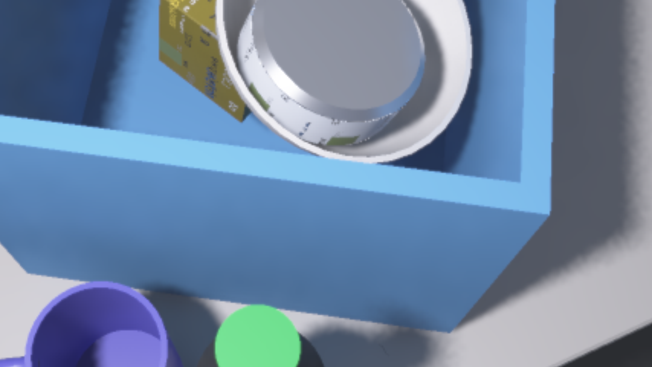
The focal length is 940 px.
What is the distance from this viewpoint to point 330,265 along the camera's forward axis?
471 millimetres

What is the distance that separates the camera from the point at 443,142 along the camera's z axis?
2.018ft

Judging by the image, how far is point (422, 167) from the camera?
23.95 inches

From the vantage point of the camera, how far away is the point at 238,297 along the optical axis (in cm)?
55.9

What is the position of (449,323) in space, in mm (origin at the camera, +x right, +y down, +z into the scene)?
(71, 80, 552)

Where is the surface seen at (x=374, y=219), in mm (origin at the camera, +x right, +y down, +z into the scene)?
(20, 15, 399)

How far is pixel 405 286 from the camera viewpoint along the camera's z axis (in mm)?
491

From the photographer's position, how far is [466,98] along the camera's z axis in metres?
0.54

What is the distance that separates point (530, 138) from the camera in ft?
1.25

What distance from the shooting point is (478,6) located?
54.0 centimetres

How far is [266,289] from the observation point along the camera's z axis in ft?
1.75
